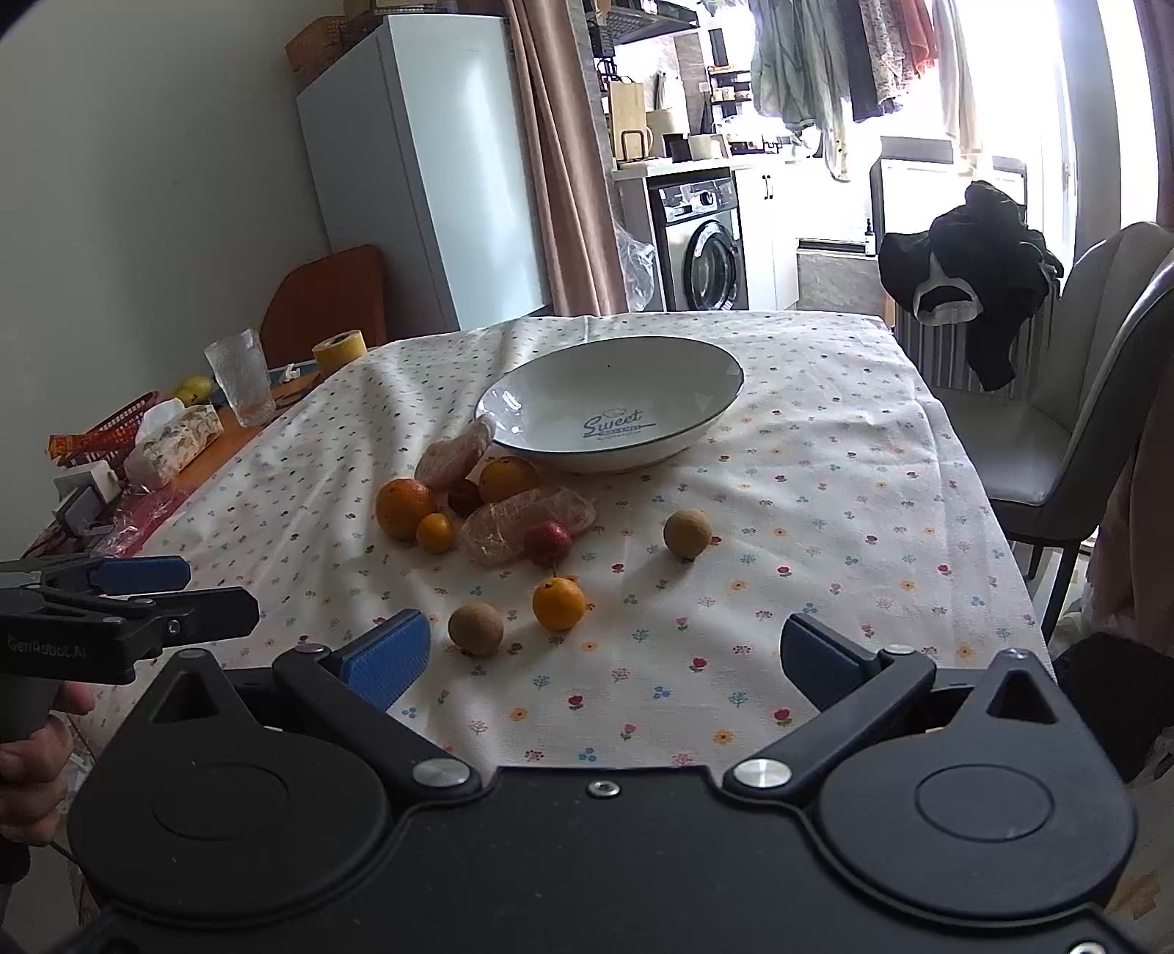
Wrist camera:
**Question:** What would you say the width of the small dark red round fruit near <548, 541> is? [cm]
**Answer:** Maybe 2.5 cm.

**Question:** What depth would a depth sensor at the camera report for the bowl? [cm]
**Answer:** It's 45.1 cm away.

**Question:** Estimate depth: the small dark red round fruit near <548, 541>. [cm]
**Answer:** That's 29.3 cm.

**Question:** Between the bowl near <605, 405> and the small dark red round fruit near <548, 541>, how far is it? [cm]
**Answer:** They're about 18.7 cm apart.

